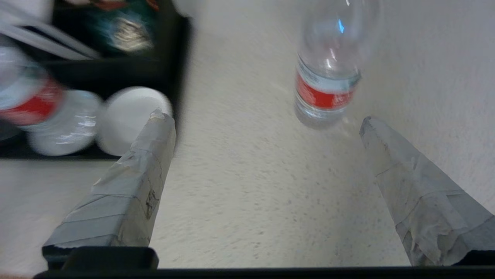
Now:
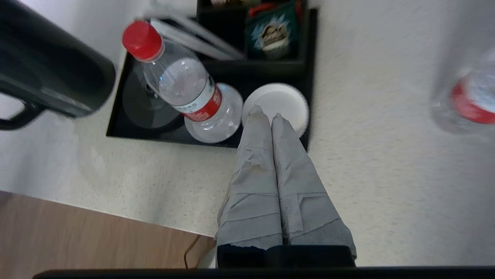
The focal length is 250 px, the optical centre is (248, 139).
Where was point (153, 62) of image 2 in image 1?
out of view
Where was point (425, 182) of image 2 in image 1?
[292, 182]
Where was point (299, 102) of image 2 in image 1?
[163, 107]
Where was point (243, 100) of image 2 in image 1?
[107, 107]
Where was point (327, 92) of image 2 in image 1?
[196, 96]
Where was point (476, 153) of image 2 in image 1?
[339, 148]
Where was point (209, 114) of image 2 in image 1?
[48, 119]
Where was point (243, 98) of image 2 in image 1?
[107, 106]
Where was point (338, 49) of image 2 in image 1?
[210, 54]
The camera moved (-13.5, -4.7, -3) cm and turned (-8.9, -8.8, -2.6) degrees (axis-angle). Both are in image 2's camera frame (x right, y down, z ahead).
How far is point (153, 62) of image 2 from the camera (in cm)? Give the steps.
Match in image 1: out of view, so can't triangulate
Depth: about 26.0 cm
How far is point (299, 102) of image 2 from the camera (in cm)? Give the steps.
Match in image 1: (163, 107)
Lens distortion: small
Corrected for the turn = (163, 107) rotated by (8.9, 8.8, 2.6) degrees = (204, 65)
Shift in x = 204 - 299 = -95 px
Pixels from centre = 204 - 248 = -44 px
Depth = (focal length * move right - pixels from centre * move ahead) / shift = (250 * (-13.5) - (-44) * (-3)) / (-95) = (-3375 - 132) / (-95) = -3507 / (-95) = 36.9 cm
